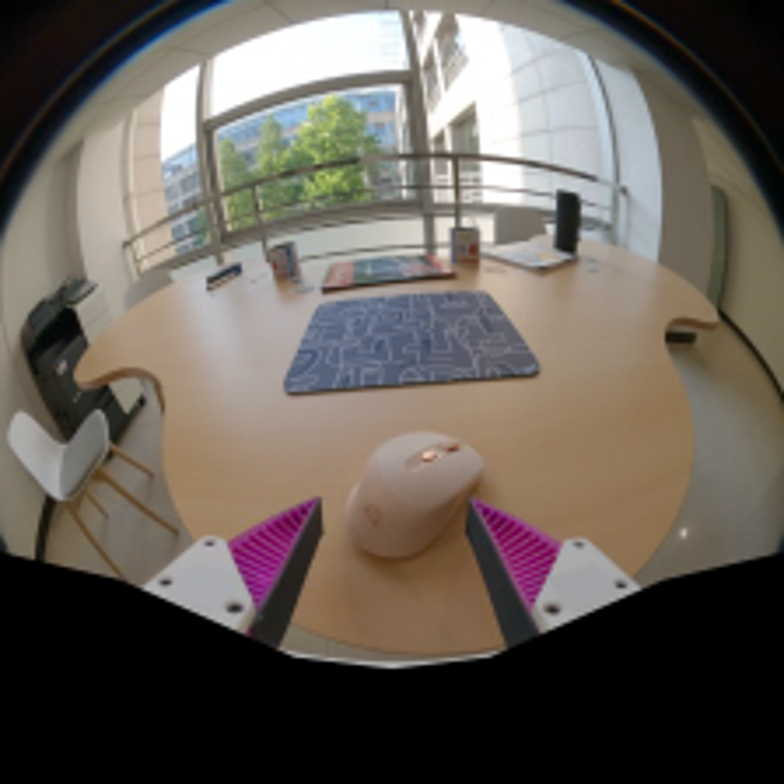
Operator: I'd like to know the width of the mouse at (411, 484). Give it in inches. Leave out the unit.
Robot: 2.5
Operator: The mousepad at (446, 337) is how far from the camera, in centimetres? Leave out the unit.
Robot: 39.5
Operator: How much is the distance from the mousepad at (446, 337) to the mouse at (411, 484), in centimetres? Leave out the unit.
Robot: 25.4
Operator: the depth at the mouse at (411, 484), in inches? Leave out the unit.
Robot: 7.3
